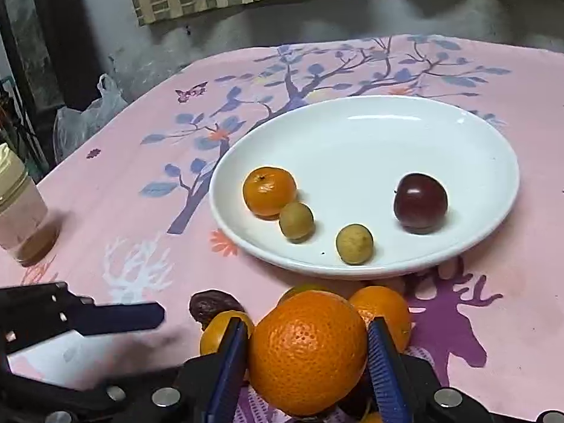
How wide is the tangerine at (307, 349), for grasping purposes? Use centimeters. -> It measures about 4.3 centimeters.
